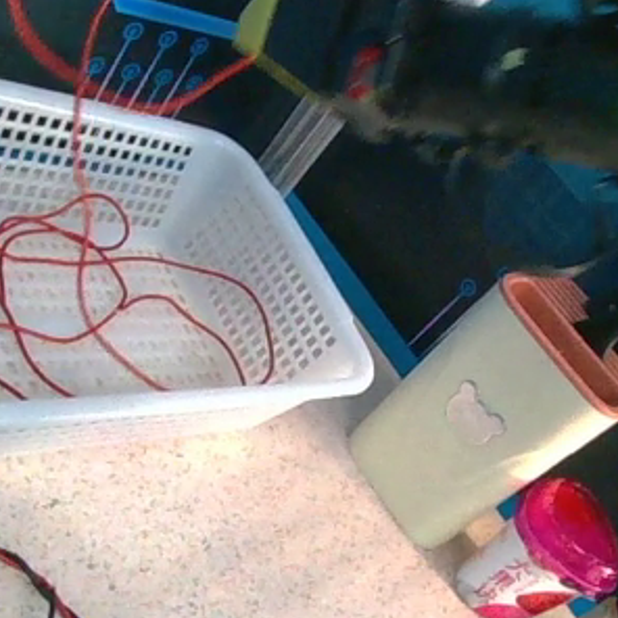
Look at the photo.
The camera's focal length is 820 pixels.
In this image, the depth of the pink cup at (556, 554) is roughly 58 cm.
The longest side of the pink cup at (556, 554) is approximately 13 cm.
